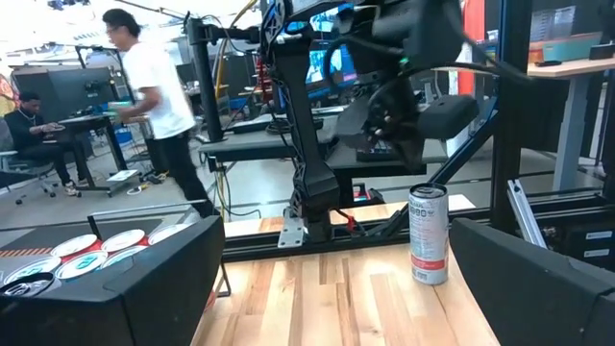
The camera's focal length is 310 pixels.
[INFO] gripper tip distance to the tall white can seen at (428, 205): 376 mm
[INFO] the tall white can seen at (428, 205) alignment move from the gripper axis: right 159 mm; down 137 mm
